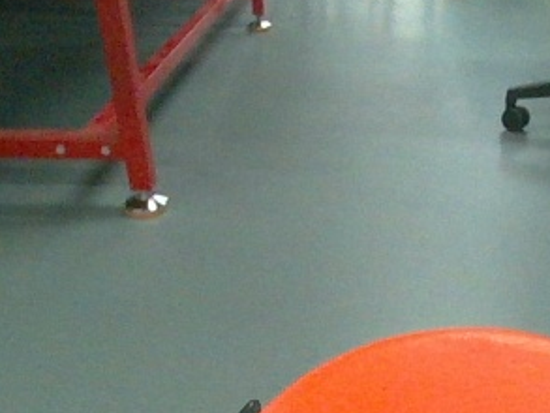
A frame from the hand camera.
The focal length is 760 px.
Question: Which is closest to the camera between the spot at pixel (x=496, y=122) and the spot at pixel (x=109, y=194)?
Answer: The spot at pixel (x=109, y=194).

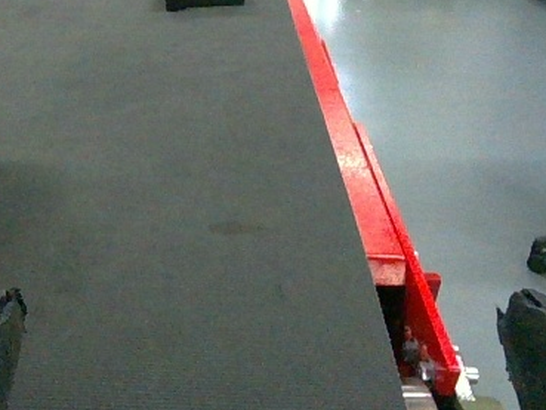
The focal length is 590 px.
Question: Which is closest to the camera between the spot at pixel (x=200, y=116) and the spot at pixel (x=332, y=185)?
Answer: The spot at pixel (x=332, y=185).

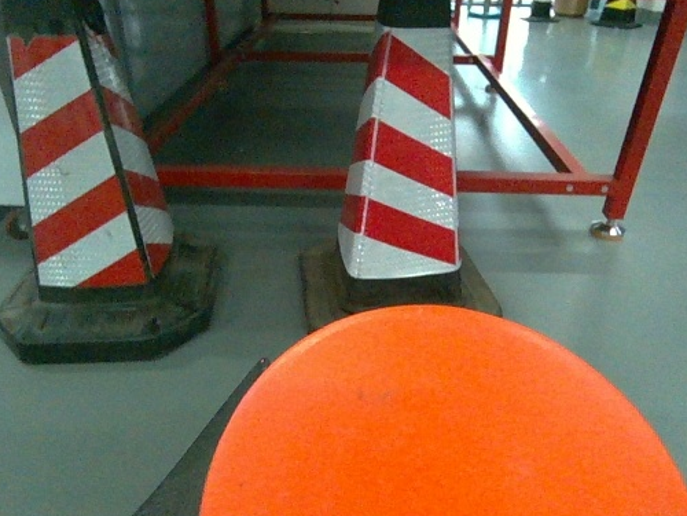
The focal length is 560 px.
Question: Which is closest to the camera between the spot at pixel (x=395, y=10) and the large round orange capacitor @ (x=452, y=454)?
Answer: The large round orange capacitor @ (x=452, y=454).

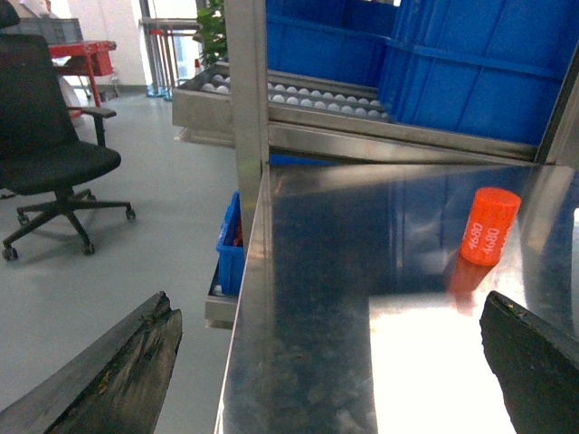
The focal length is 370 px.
Question: Which is closest to the camera between the spot at pixel (x=221, y=283) and the capacitor @ (x=488, y=227)?
Answer: The capacitor @ (x=488, y=227).

